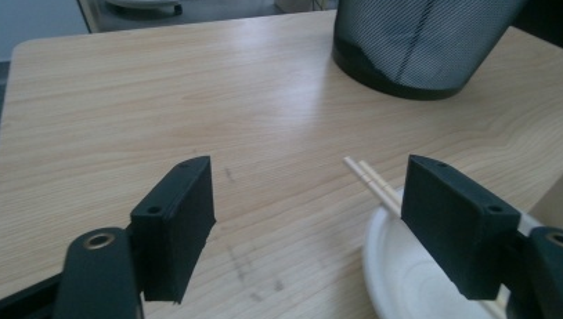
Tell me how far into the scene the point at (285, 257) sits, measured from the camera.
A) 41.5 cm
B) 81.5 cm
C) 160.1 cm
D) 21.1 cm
D
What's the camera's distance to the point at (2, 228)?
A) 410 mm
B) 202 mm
B
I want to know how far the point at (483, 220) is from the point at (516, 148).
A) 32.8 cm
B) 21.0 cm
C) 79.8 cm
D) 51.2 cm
A
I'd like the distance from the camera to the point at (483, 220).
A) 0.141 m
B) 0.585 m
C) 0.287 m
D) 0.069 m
D
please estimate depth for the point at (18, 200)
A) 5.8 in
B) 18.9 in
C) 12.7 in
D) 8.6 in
D
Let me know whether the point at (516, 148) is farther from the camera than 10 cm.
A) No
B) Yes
B
